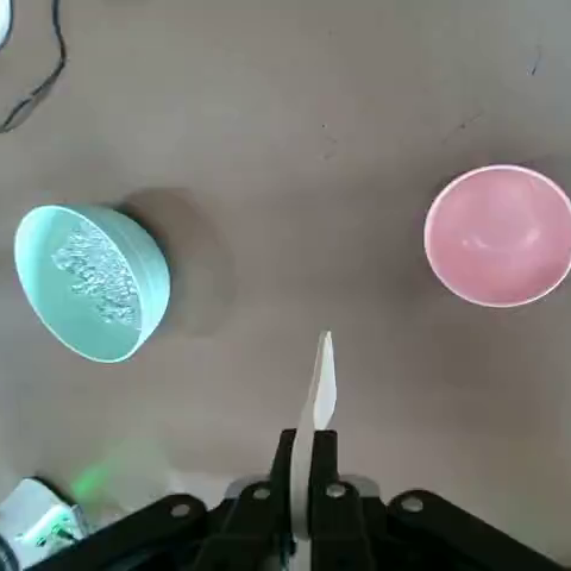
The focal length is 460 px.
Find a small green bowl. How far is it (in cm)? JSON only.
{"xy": [68, 314], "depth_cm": 59.5}
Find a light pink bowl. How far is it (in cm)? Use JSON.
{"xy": [501, 231], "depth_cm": 41.3}
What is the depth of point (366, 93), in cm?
42.2
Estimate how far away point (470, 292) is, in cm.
40.1
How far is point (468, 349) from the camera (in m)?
0.483
